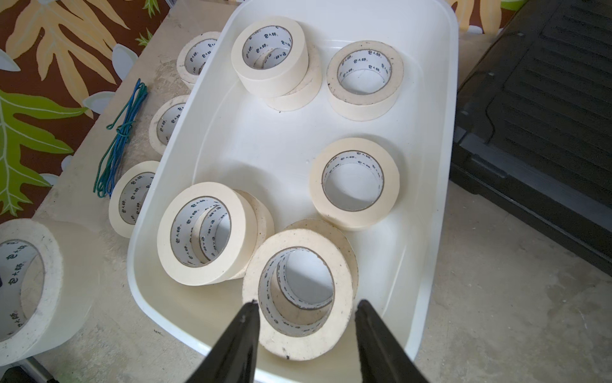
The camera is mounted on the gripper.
> How far are the gripper fingertips from the shallow white plastic storage box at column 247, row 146? Tell me briefly.
31.3 cm.
> Should you shift left or right to be lined up with the art tape roll at column 362, row 101? Tell me briefly.
From what I can see, right.
> Report the distance the art tape roll at column 362, row 101 lies ahead of the fingertips along the gripper's heading. Tell me briefly.
Around 27.1 cm to go.
> In the end effector's frame, where vertically is the art tape roll at column 362, row 101 compared with the gripper's line of pointing? Tell me briefly.
Approximately 5.7 cm up.
